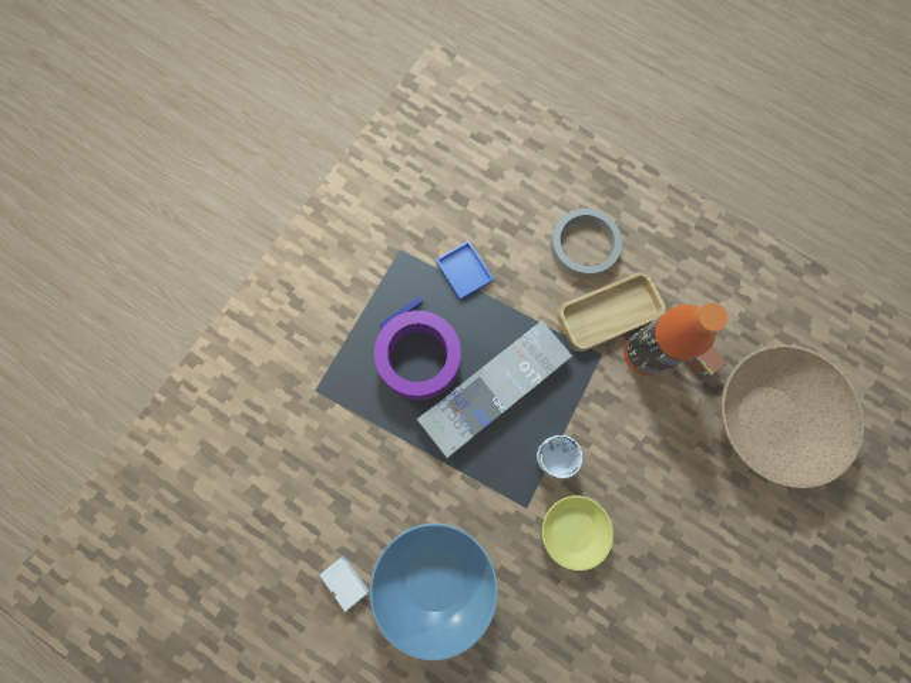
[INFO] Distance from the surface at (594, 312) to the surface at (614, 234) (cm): 11.3
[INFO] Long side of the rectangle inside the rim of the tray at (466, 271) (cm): 6.0
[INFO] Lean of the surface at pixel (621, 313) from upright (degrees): 90
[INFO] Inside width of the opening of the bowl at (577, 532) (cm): 8.4
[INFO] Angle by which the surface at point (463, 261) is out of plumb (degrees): 90
